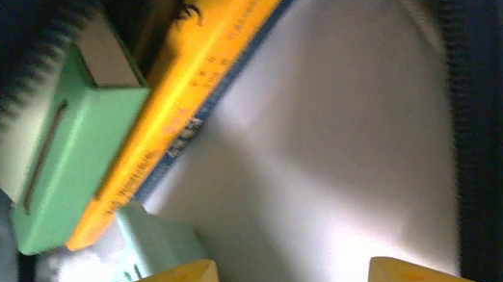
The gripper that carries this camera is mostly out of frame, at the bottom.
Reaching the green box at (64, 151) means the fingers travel 6.7 centimetres to the left, 2.0 centimetres up and 2.9 centimetres forward.
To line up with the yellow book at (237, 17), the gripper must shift left.
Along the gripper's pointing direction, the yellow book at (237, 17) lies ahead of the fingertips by 4.5 centimetres.
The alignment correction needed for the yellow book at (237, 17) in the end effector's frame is 1.6 centimetres to the left and 5.6 centimetres up.
